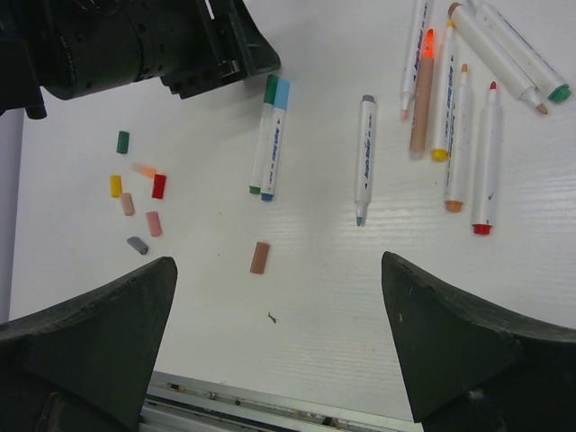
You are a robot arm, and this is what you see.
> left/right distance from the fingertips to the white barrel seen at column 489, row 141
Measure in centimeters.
14.8 centimeters right, approximately.
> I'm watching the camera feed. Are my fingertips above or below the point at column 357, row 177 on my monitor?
In the picture, the fingertips are below the point at column 357, row 177.
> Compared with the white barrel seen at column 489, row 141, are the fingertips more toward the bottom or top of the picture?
The fingertips are nearer the bottom of the picture than the white barrel seen at column 489, row 141.
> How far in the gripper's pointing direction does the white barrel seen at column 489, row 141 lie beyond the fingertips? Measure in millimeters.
About 122 millimeters, forward only.
